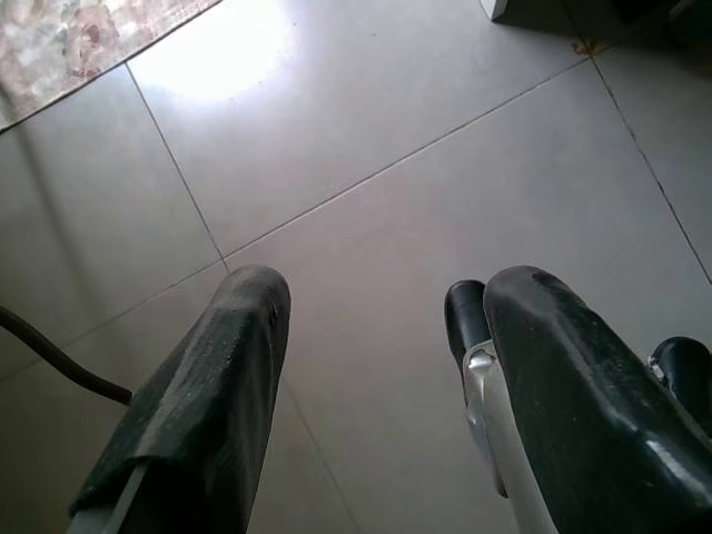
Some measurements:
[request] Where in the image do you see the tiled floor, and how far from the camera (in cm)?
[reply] (x=367, y=134), 65.0 centimeters
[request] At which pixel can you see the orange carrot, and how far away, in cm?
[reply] I can't answer that: there isn't an orange carrot in the photo.
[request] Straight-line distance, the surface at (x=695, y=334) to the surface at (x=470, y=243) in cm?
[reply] I get 31.3 centimeters.
